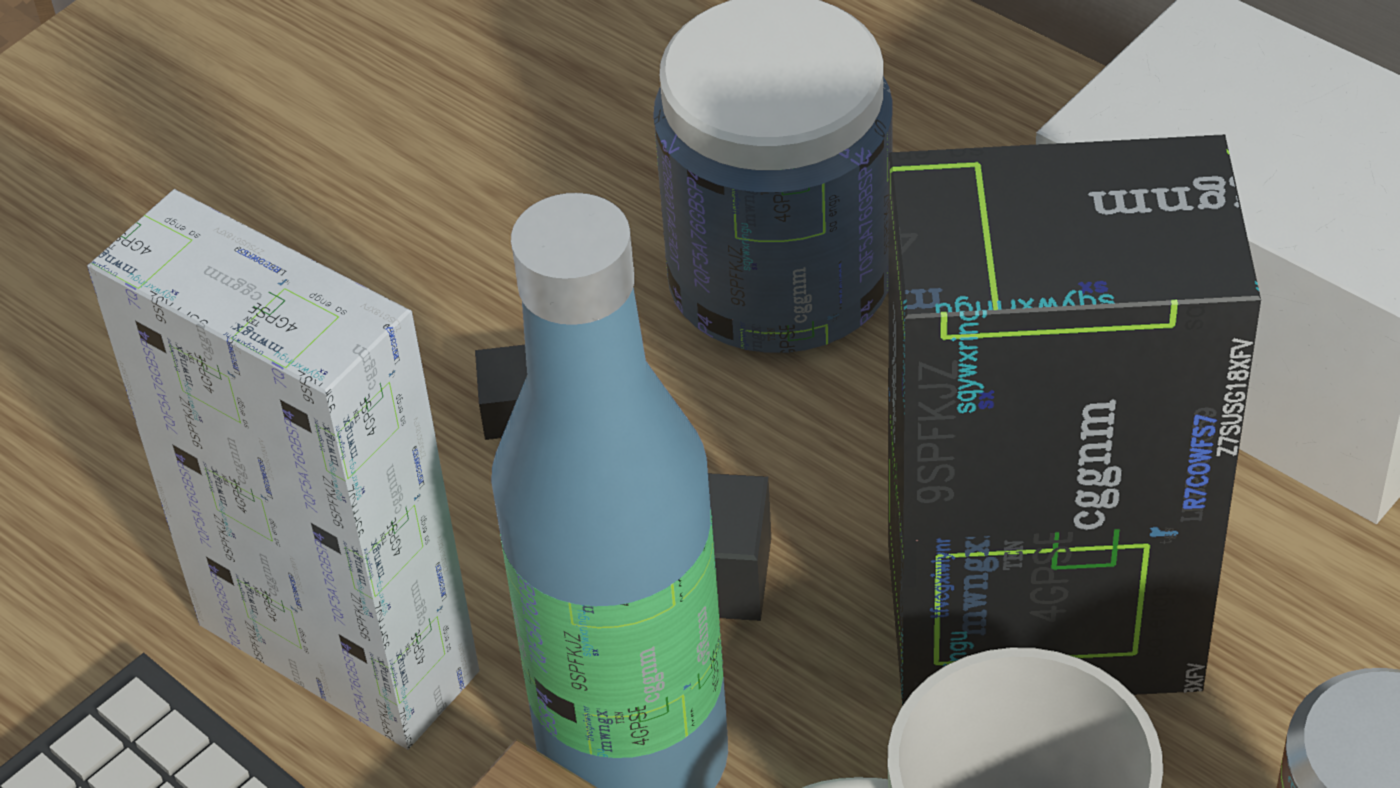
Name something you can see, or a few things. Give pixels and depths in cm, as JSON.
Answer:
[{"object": "jar", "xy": [774, 173], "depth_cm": 91.5}]

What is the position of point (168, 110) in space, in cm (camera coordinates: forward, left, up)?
(108.3, 20.7, 11.0)

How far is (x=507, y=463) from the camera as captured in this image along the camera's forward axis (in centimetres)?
75.8

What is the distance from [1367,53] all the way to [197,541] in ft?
1.816

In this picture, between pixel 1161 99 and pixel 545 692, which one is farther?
pixel 1161 99

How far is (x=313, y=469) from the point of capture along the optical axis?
0.786 meters

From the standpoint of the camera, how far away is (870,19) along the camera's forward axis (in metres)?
1.097

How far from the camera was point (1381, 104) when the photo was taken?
910 mm

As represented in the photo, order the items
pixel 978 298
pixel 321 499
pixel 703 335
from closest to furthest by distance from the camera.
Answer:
1. pixel 978 298
2. pixel 321 499
3. pixel 703 335

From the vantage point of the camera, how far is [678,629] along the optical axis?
2.594ft

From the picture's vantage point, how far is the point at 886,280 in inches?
38.80

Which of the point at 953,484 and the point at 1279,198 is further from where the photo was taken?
the point at 1279,198

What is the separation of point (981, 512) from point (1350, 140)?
0.196 m

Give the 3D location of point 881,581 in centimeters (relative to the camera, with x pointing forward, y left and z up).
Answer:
(91.5, -6.0, -6.2)

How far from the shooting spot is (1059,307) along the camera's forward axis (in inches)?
29.28

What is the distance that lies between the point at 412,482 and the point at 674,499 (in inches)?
3.72

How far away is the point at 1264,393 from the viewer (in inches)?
36.05

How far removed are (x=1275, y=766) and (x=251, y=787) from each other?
1.035 ft
